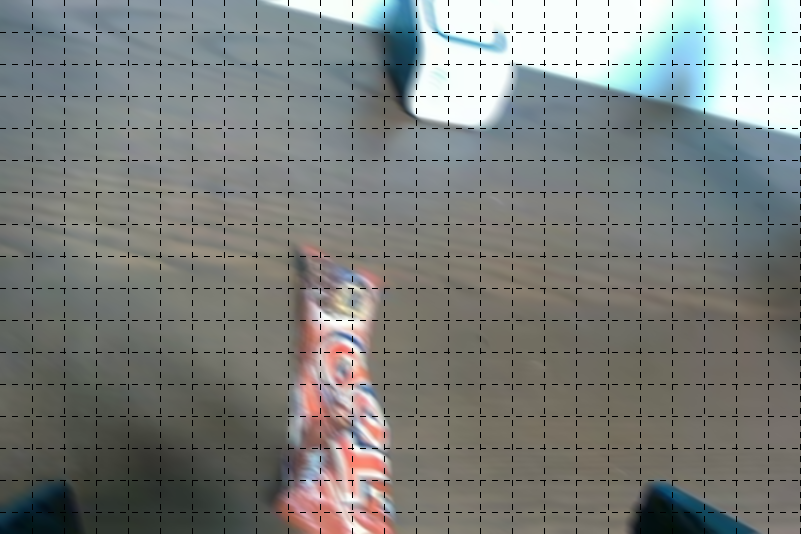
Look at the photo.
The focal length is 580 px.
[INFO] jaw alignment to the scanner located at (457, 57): 3 in to the right and 2 in up
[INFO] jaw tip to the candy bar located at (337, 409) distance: 7 in
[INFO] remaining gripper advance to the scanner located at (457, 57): 17 in
